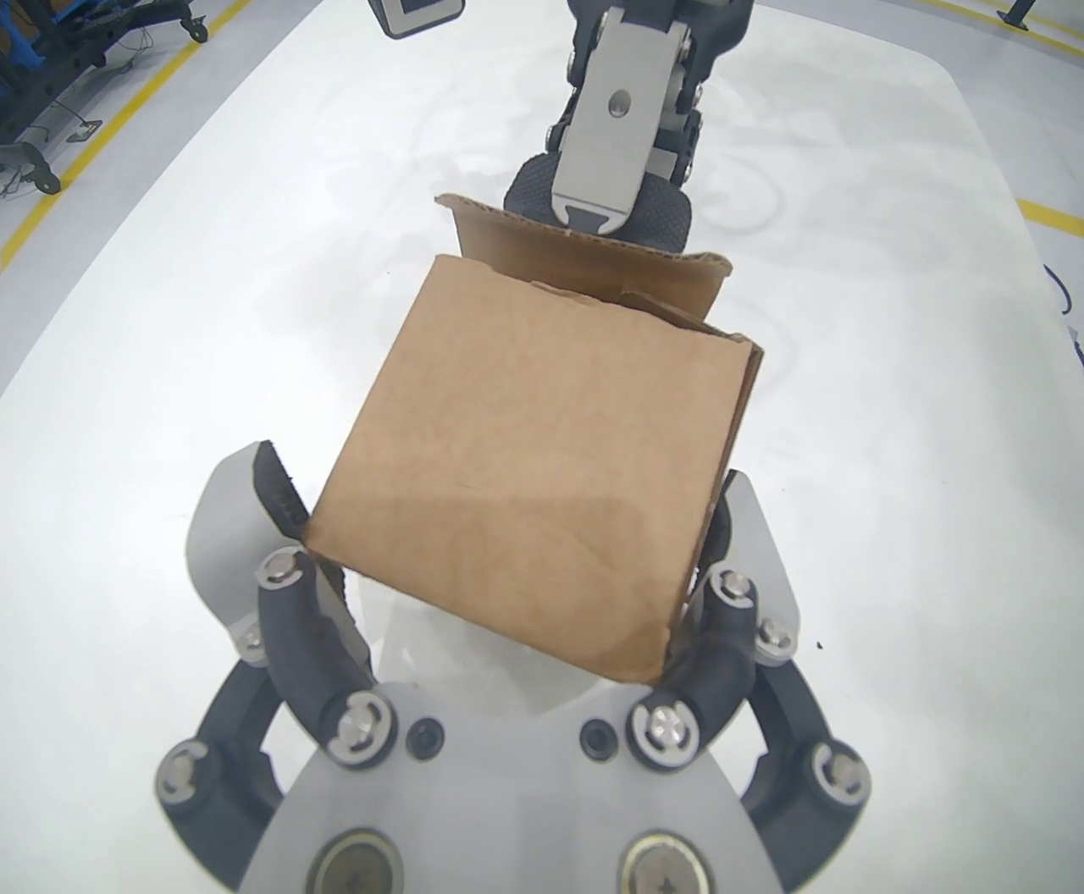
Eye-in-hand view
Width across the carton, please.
87 mm
